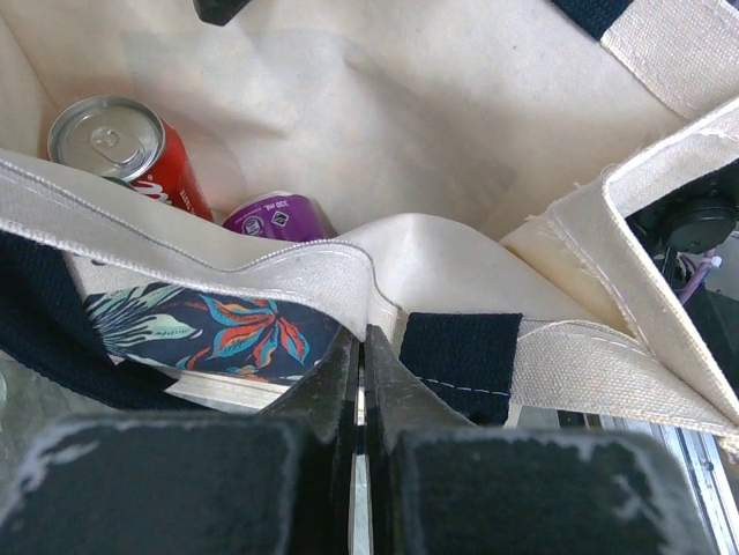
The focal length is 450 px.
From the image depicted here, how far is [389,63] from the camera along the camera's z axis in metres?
0.214

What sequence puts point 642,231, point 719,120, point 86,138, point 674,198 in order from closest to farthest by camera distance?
point 719,120
point 86,138
point 674,198
point 642,231

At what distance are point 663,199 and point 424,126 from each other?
149mm

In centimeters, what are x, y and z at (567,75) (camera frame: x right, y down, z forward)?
(7.7, -7.9, 17.3)

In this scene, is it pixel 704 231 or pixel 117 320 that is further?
pixel 704 231

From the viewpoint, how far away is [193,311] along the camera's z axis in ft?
0.487

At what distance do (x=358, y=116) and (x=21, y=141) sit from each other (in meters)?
0.165

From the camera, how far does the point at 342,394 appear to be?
3.53 inches

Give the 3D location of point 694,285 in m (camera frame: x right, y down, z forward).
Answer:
(0.285, 0.004, 0.390)

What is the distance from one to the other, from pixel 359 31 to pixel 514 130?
83mm

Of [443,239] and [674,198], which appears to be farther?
[674,198]

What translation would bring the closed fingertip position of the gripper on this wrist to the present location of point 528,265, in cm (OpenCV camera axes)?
(5.6, -2.4, 1.1)

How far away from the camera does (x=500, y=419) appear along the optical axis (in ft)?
0.419

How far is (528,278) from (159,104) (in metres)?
0.213

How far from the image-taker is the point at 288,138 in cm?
27.5

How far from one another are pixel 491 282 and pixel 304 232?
155mm

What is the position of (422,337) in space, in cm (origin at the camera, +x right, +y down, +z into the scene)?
(1.7, 1.8, 14.6)

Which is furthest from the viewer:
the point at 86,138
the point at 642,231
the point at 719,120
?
the point at 642,231

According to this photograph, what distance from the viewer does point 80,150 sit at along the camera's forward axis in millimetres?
218

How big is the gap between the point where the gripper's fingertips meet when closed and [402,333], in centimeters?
1.0

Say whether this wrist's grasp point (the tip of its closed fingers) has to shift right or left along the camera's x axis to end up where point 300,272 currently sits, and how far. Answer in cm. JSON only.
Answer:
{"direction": "left", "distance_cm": 2.0}

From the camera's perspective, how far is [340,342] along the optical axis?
0.124 m

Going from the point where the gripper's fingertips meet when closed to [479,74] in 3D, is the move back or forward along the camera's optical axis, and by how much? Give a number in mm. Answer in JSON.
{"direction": "forward", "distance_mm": 44}

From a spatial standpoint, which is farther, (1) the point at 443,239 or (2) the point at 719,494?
(2) the point at 719,494

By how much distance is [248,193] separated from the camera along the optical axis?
0.320m

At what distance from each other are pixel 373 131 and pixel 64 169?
17.6 centimetres

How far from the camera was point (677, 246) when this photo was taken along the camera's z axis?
282 millimetres
